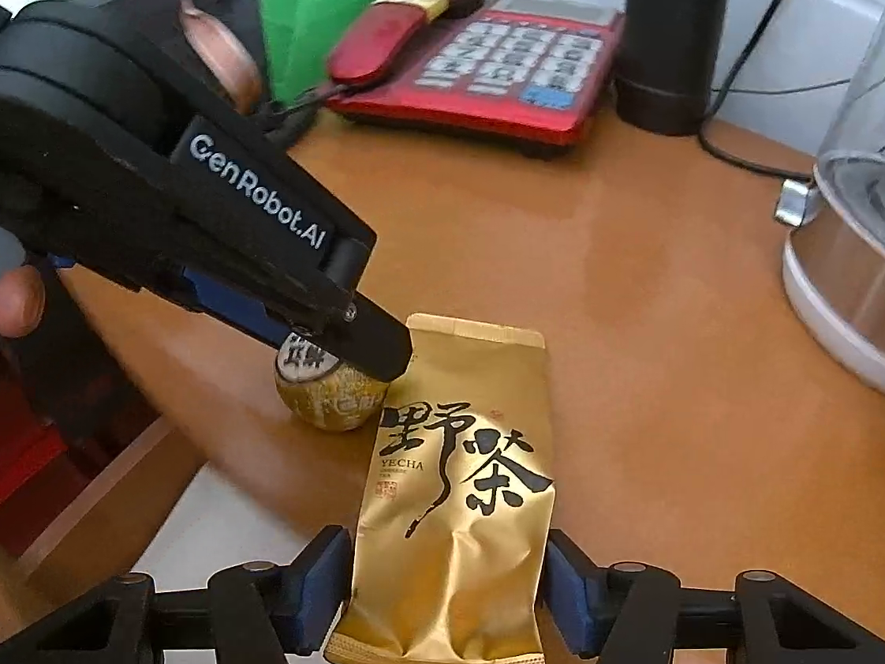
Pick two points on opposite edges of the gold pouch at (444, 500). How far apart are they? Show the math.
True size ≈ 4.1 cm
Endpoints: (365, 488), (550, 517)
Size in pixels = √((550 - 365)² + (517 - 488)²) = 187 px
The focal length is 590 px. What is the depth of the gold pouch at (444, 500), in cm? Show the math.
Distance from the camera = focal length × true size / size in pixels = 590 × 4.1 / 187 = 12.9 cm
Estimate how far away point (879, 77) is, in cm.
17.1
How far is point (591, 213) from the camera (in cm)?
29.6
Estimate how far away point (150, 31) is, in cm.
27.7
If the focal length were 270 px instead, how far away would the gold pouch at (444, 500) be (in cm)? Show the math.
Distance from the camera = focal length × true size / size in pixels = 270 × 4.1 / 187 = 5.9 cm
